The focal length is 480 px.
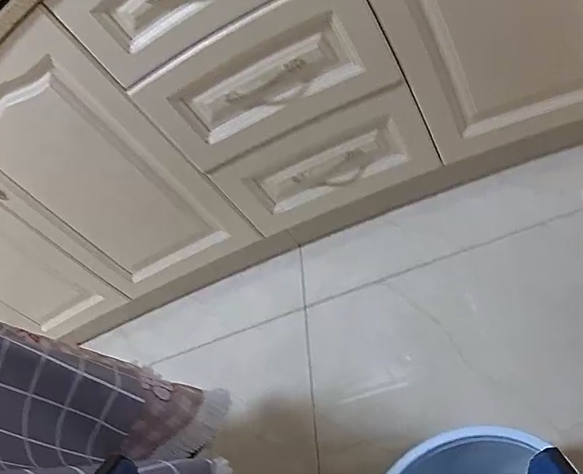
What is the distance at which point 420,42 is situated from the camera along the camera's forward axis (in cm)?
71.6

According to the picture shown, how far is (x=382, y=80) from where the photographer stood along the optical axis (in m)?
0.77

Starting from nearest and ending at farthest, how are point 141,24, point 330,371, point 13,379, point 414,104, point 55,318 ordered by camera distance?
point 13,379, point 141,24, point 414,104, point 330,371, point 55,318

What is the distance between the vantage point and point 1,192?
2.904 ft

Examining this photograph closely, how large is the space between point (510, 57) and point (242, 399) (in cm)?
82.9

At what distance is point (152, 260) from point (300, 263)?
13.61 inches

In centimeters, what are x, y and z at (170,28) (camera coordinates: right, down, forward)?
(-18.9, -32.7, 68.5)

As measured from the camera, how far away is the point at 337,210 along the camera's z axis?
3.301 ft

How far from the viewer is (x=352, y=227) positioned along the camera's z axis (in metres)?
1.05

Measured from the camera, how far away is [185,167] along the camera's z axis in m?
0.90

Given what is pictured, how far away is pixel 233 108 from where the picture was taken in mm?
805

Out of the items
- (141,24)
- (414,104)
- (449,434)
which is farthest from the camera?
(414,104)

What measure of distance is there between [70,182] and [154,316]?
1.579 ft

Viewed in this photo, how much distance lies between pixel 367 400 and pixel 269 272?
1.342 feet

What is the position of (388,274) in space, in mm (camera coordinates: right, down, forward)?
(190, 73, 940)

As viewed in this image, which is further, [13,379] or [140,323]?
[140,323]

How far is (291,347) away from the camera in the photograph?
0.96 meters

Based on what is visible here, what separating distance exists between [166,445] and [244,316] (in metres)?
0.66

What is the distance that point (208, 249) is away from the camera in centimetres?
107.6

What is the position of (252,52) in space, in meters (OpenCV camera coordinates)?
(-0.066, -0.294, 0.728)

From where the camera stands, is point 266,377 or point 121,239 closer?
point 266,377

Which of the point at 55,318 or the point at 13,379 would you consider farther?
the point at 55,318

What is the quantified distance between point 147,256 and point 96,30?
552 millimetres
